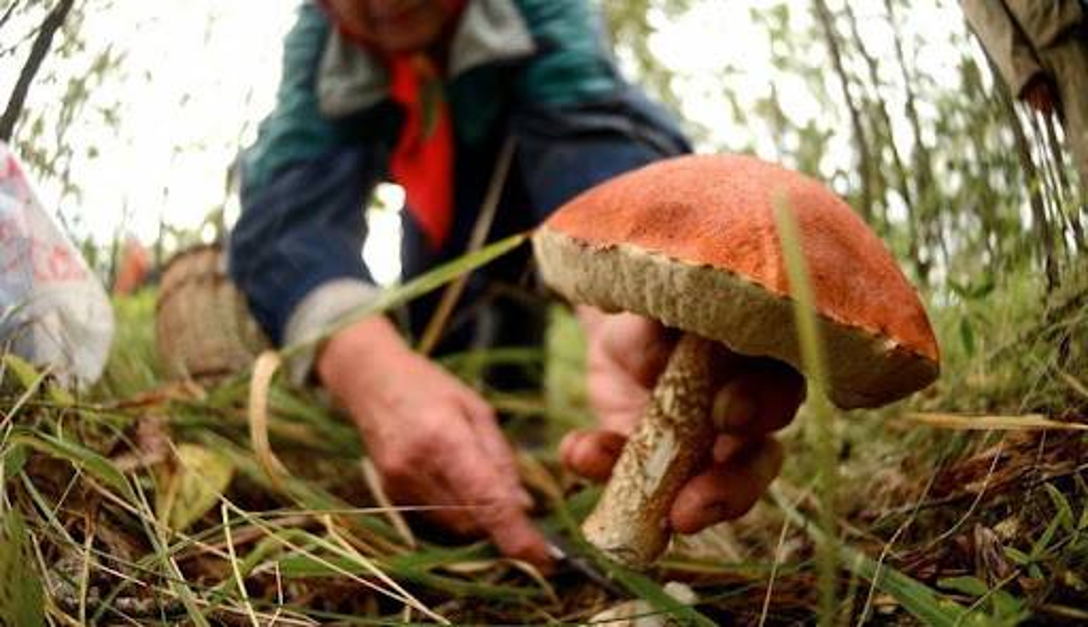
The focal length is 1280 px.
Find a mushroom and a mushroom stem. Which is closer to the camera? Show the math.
Mushroom: at (725, 300), depth ≈ 42.1 cm
Mushroom stem: at (657, 458), depth ≈ 50.4 cm
Depths: 42.1 < 50.4
Closer: mushroom
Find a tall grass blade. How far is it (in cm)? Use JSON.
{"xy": [411, 290], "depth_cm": 55.9}
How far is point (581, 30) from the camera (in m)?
0.835
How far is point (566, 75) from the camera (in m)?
0.825
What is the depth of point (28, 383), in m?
0.484
